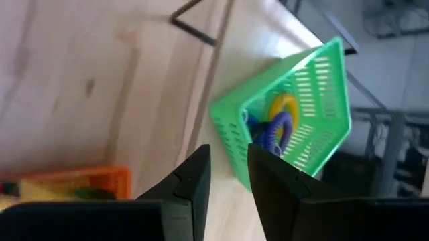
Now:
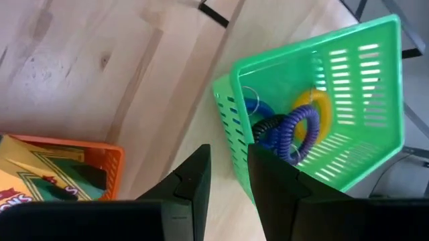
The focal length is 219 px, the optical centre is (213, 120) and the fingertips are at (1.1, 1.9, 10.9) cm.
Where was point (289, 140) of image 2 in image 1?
[273, 141]
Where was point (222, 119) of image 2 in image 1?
[223, 136]
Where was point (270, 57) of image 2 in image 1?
[261, 89]
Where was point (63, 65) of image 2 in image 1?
[49, 100]
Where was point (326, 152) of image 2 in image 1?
[299, 143]
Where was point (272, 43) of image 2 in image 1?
[251, 64]
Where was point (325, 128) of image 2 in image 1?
[295, 123]
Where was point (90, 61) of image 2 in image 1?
[76, 90]
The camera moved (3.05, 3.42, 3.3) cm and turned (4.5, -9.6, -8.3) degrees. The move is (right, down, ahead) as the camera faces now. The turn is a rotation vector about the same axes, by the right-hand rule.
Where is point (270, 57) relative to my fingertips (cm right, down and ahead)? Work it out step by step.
Match in image 1: (261, 89)
Lens distortion: small
With the camera's turn undone = (261, 89) rotated by (-4.5, 9.6, 8.3) degrees = (304, 115)
Disparity in y = 115 - 57 = 58 px
Pixels from centre = 115 - 120 = -5 px
Depth = (focal length * move down - pixels from centre * move ahead) / disparity = (219 * 3.42 - (-5) * 3.3) / 58 = (748.98 - (-16.5)) / 58 = 765.48 / 58 = 13.2 cm
Right of the camera = (x - centre x) * depth / focal length = (270 - 213) * 13.2 / 219 = 3.4 cm
Down from the camera = (y - centre y) * depth / focal length = (57 - 120) * 13.2 / 219 = -3.8 cm
Offset = (right, down, depth) - fingertips = (3.4, -3.8, 13.2) - (1.1, 1.9, 10.9) = (2.3, -5.7, 2.3) cm
Between the fingers? no
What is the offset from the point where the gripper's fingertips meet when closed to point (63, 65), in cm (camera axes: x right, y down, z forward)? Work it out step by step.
Match in image 1: (49, 100)
Lens distortion: small
With the camera's turn undone = (49, 100) rotated by (-4.5, 9.6, 8.3) degrees = (104, 100)
Disparity in x = 104 - 63 = 41 px
Pixels from centre = 104 - 213 = -109 px
Depth = (focal length * move right - pixels from centre * move ahead) / disparity = (219 * 3.05 - (-109) * 3.3) / 41 = (667.95 - (-359.7)) / 41 = 1027.65 / 41 = 25.1 cm
Right of the camera: about -17.5 cm
Down from the camera: about -6.4 cm
Offset = (right, down, depth) - fingertips = (-17.5, -6.4, 25.1) - (1.1, 1.9, 10.9) = (-18.6, -8.3, 14.2) cm
Between the fingers? no
